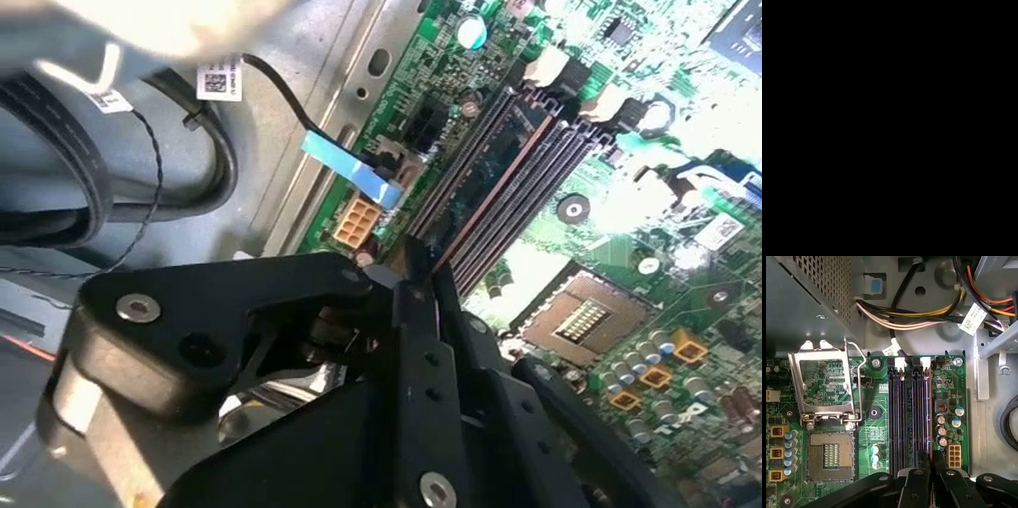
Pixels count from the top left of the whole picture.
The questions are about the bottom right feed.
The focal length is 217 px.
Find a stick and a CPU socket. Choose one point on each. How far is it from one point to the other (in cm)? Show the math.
Stick: at (930, 414), depth ≈ 17.7 cm
CPU socket: at (829, 455), depth ≈ 18.5 cm
Gap in the image plane ≈ 9.3 cm
Depth gap = 18.5 - 17.7 = 0.8 cm
Distance = √(gap in the image plane² + depth gap²) = √(9.3² + 0.8²) = 9.3 cm
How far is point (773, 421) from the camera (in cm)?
18.7
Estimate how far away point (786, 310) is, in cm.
11.6
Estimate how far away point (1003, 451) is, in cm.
19.8
